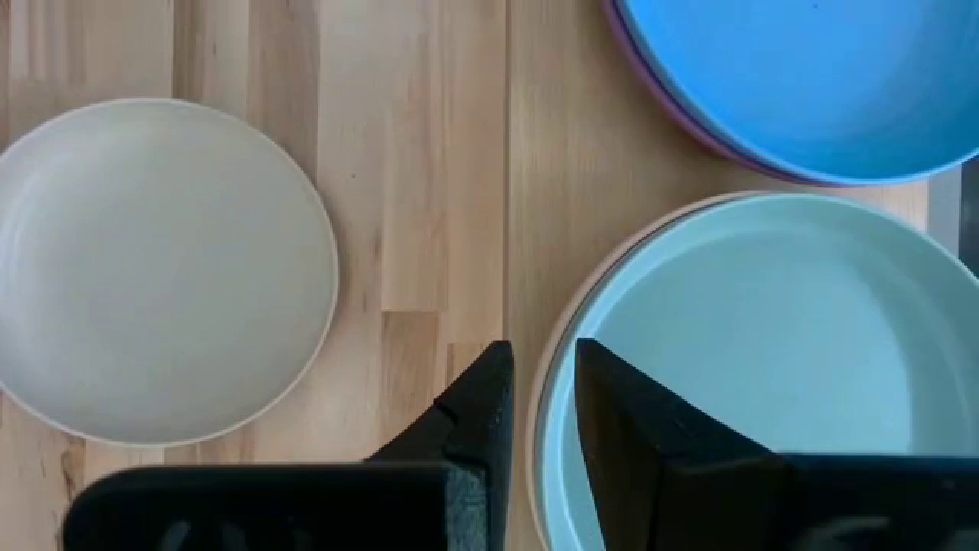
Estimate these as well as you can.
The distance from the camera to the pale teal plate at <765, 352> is 19.7 cm.
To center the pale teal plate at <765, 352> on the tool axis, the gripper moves 9.5 cm right and 4.1 cm down.
